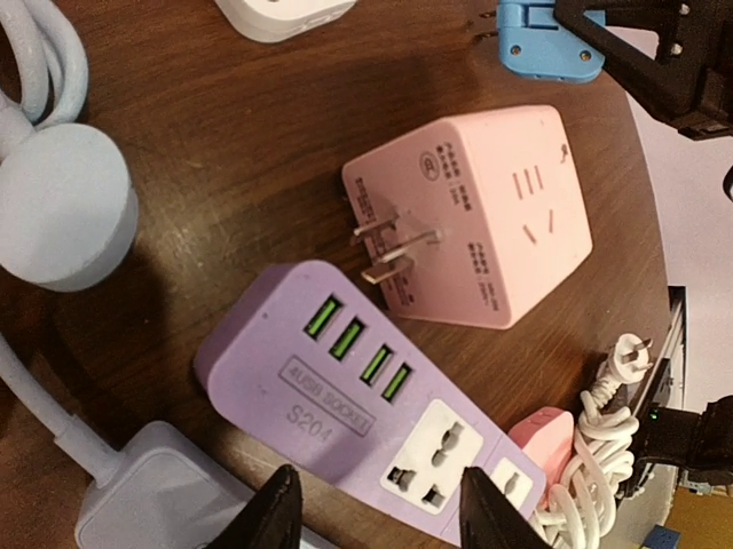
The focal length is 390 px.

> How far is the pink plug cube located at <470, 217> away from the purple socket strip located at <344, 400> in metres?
0.059
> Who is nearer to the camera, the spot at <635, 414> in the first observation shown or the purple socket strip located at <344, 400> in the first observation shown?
purple socket strip located at <344, 400> in the first observation shown
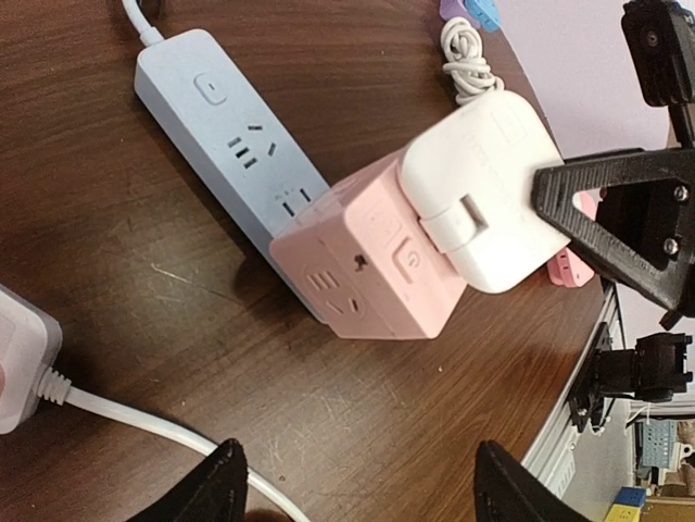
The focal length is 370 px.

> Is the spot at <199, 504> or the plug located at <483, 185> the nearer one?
spot at <199, 504>
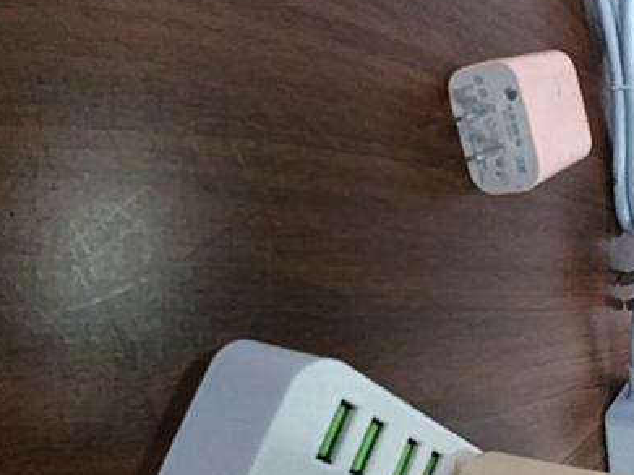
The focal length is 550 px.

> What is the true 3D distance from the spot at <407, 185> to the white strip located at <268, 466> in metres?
0.094
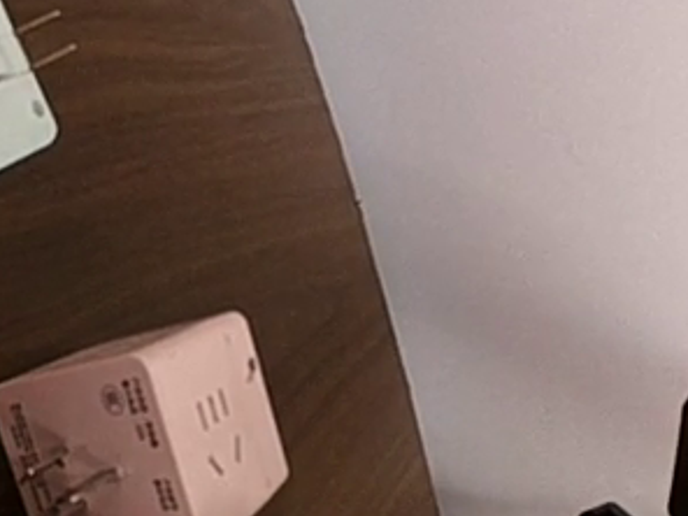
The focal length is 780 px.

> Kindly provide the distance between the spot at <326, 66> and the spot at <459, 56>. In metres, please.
0.106
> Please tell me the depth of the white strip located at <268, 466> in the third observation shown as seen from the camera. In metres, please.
0.088
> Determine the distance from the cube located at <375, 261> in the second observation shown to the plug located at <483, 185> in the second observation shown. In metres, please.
0.045
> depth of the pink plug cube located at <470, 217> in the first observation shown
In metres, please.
0.095
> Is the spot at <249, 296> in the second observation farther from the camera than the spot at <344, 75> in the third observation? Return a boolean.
True
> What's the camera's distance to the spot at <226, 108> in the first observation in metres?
0.112
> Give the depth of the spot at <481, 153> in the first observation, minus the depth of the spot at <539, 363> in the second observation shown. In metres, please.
-0.256
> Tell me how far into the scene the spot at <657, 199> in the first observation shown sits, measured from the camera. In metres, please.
0.380
